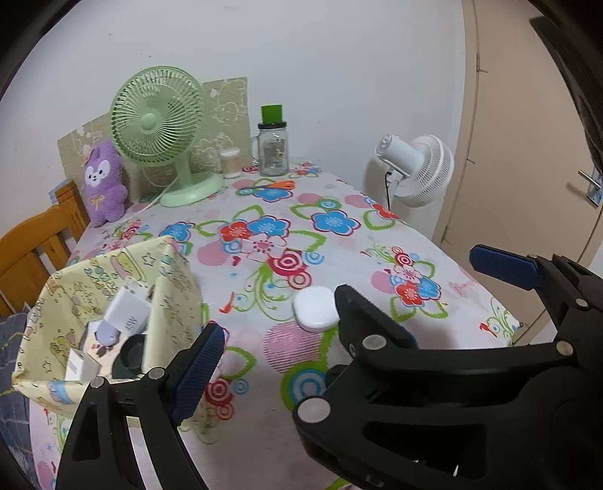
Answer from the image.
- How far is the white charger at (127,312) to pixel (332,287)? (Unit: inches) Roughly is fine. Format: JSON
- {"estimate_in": 9}
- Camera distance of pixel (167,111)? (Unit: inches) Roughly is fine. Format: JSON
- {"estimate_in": 12}
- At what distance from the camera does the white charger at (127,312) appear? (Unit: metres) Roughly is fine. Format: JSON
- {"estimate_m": 0.19}
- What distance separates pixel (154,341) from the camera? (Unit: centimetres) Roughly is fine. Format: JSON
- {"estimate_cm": 12}
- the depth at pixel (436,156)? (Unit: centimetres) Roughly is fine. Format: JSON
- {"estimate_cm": 61}
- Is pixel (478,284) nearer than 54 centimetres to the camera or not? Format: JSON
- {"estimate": true}
